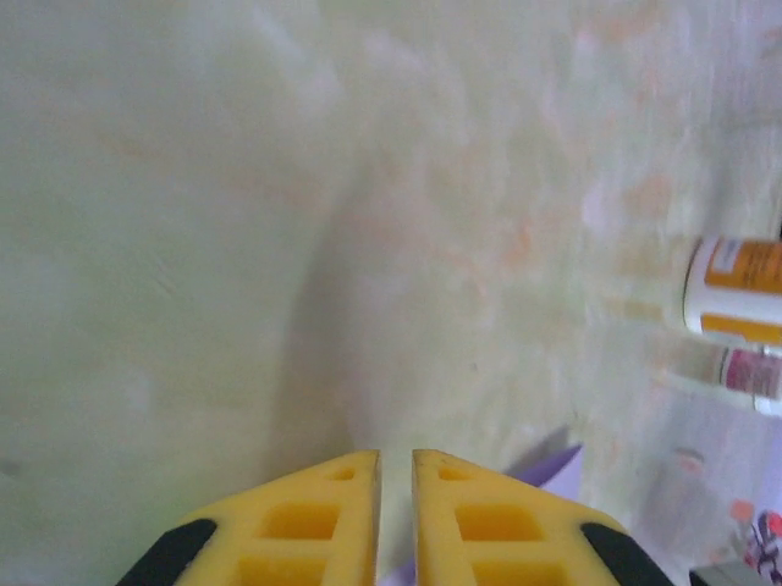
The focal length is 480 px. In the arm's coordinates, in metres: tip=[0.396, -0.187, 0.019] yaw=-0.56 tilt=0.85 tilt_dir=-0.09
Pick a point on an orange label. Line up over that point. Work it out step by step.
Orange label: at (748, 265)
Where the gripper would land: (379, 434)
Error right in the picture ≈ 0.201 m
Error up in the picture ≈ 0.022 m
Picture right, in the arm's axes = (cos(yaw), sin(yaw)) = (cos(-0.56), sin(-0.56)) = (0.847, -0.531)
Picture up, in the arm's axes = (-sin(yaw), cos(yaw)) = (0.531, 0.847)
Move = error right × picture right + error up × picture up = 0.201 × (0.847, -0.531) + 0.022 × (0.531, 0.847) = (0.182, -0.088) m
Goal = tip + move = (0.396, -0.187) + (0.182, -0.088) = (0.578, -0.275) m
Length of the move = √(0.182² + (-0.088)²) = 0.202 m
Lined up before moving (within 0.02 m)? 0.202 ≥ 0.02, so no
